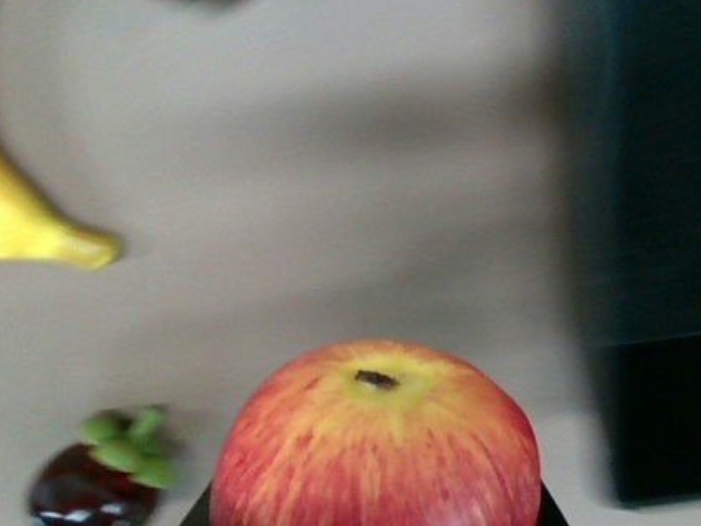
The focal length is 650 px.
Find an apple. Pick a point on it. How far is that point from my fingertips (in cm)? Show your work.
Where the fingertips would meet: at (380, 502), depth: about 16.4 cm
Apple: at (376, 485), depth: about 11.8 cm
Ahead = object depth - fingertip depth = 11.8 - 16.4 = -4.6 cm
Right of the fingertips: about 0.2 cm
Down from the fingertips: about -2.1 cm
Total distance = sqrt(ahead^2 + right^2 + down^2) = sqrt((-4.6)^2 + 0.2^2 + (-2.1)^2) = 5.1 cm
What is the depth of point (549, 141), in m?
0.283
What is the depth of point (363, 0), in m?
0.258
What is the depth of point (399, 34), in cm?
26.3
